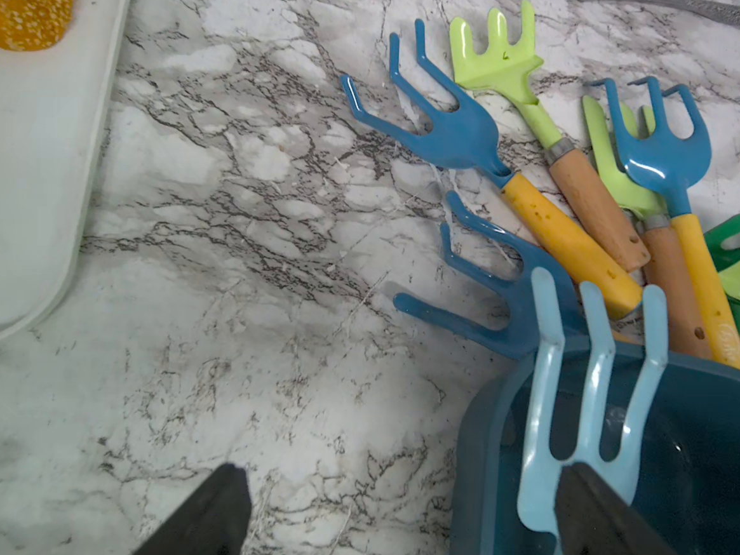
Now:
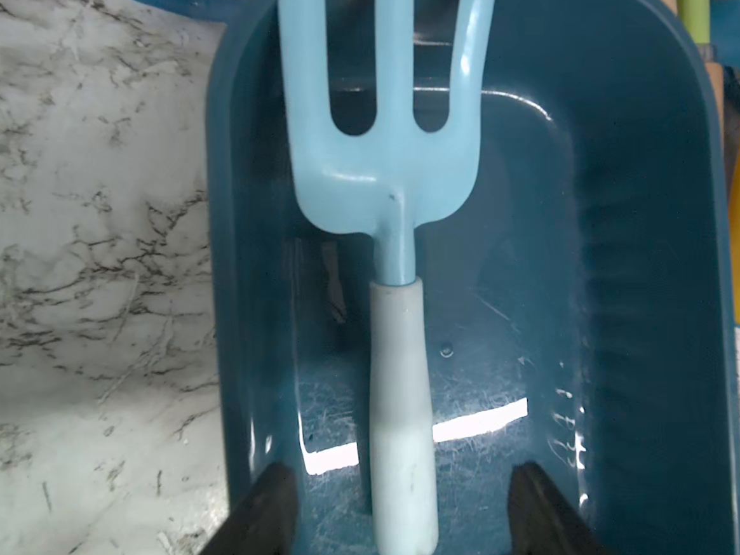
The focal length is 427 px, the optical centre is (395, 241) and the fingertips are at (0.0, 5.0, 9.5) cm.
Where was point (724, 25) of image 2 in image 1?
out of view
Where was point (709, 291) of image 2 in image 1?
out of view
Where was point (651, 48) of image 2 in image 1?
out of view
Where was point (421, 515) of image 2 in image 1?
out of view
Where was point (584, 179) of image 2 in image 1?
[702, 499]
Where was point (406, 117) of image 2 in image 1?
[594, 450]
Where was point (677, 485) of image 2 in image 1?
out of view
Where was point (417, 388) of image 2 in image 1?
out of view
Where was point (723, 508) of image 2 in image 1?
out of view
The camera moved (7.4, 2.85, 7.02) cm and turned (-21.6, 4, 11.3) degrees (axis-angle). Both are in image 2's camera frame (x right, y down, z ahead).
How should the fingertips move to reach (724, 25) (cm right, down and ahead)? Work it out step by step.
In image 1: out of view, so can't triangulate
Estimated depth ≈ 20.9 cm
Right of the camera ≈ 16.1 cm
Down from the camera ≈ -10.0 cm
From the fingertips = (right, down, depth) − fingertips = (16.1, -10.0, 20.9) − (0.0, 5.0, 9.5) = (16.1, -15.0, 11.4) cm
Between the fingers? no
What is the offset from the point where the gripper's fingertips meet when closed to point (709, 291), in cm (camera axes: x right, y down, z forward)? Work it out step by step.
In image 1: out of view, so can't triangulate
Estimated depth ≈ 14.2 cm
Right of the camera ≈ 10.5 cm
Down from the camera ≈ 1.5 cm
From the fingertips = (right, down, depth) − fingertips = (10.5, 1.5, 14.2) − (0.0, 5.0, 9.5) = (10.5, -3.5, 4.7) cm
Between the fingers? no
